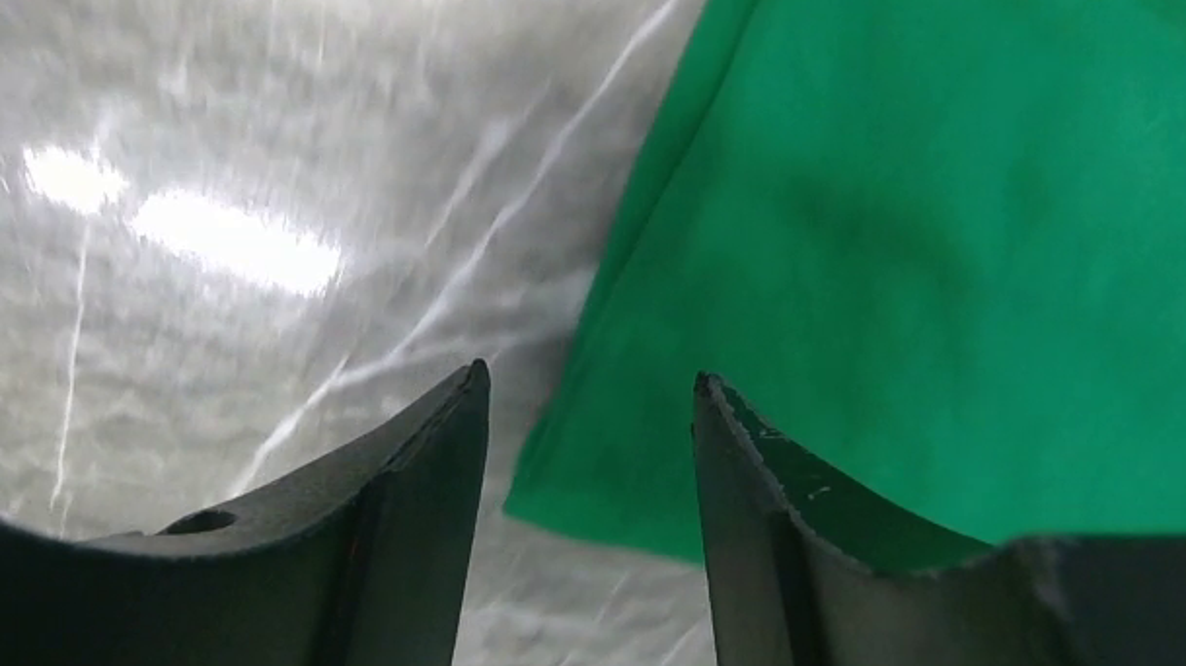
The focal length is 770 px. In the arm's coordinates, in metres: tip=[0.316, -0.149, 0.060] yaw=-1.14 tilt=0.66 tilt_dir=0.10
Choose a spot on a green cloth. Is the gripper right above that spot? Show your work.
Green cloth: at (931, 207)
Where the gripper would land: (553, 315)
Gap right in the image ≈ 0.101 m
Gap up in the image ≈ 0.026 m
Image right, in the arm's axes = (cos(yaw), sin(yaw)) = (cos(-1.14), sin(-1.14)) = (0.418, -0.909)
Image up, in the arm's axes = (-sin(yaw), cos(yaw)) = (0.909, 0.418)
Move = gap right × image right + gap up × image up = 0.101 × (0.418, -0.909) + 0.026 × (0.909, 0.418) = (0.066, -0.081) m
Target = tip + move = (0.316, -0.149) + (0.066, -0.081) = (0.382, -0.230) m
Distance to move = √(0.066² + (-0.081)²) = 0.104 m
Lined up (within 0.02 m)? 0.104 ≥ 0.02, so no
